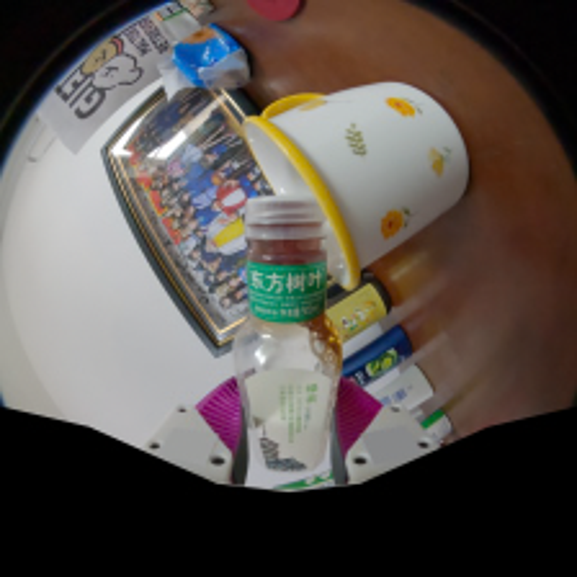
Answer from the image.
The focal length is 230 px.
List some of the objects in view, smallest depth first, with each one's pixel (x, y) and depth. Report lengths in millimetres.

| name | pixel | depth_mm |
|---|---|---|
| white bucket | [382, 163] | 64 |
| blue plastic package | [385, 354] | 333 |
| framed group photo | [181, 168] | 350 |

